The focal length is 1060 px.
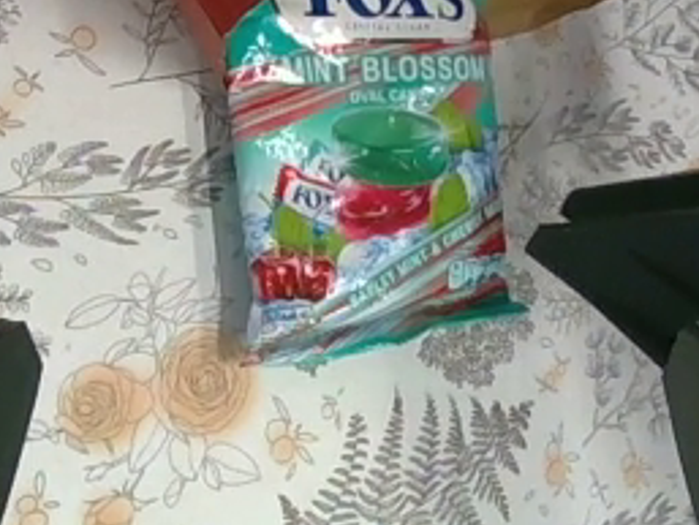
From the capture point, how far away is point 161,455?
0.374 m

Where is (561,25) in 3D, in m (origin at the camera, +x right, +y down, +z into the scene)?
(0.102, -0.114, 0.503)

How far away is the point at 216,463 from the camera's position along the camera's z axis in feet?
1.270

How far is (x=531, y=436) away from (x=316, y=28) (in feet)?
0.714

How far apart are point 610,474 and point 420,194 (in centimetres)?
20.0

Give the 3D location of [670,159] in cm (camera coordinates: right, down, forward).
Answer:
(17.0, -5.5, 55.5)

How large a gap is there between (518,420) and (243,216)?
18.0 centimetres

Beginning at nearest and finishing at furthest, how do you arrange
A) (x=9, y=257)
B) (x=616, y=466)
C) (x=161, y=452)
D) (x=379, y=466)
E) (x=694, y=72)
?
(x=9, y=257), (x=161, y=452), (x=379, y=466), (x=616, y=466), (x=694, y=72)

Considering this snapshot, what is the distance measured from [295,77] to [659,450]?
0.966 feet

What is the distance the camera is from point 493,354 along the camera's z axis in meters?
0.474

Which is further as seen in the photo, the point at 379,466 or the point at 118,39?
the point at 379,466

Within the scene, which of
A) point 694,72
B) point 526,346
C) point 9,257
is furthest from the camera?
point 694,72

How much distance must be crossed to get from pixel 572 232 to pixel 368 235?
7.7 cm

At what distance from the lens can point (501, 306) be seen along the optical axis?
445 millimetres

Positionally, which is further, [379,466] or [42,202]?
[379,466]

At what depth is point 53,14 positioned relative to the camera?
0.348 m

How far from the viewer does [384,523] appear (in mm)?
435

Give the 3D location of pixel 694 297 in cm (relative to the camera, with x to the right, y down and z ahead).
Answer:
(12.6, 1.3, 38.4)

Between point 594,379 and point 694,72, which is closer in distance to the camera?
point 594,379

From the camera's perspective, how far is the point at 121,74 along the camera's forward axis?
36.3cm

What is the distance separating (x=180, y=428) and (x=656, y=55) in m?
0.326

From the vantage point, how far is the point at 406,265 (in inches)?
16.14

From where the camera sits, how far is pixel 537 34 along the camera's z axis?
19.36 inches
